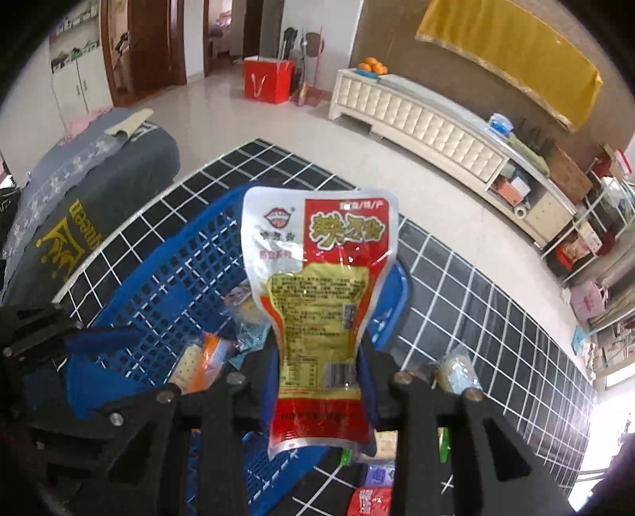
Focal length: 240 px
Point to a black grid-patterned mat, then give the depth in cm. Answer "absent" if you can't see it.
column 476, row 301, 32.5 centimetres
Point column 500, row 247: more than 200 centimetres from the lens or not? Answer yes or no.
No.
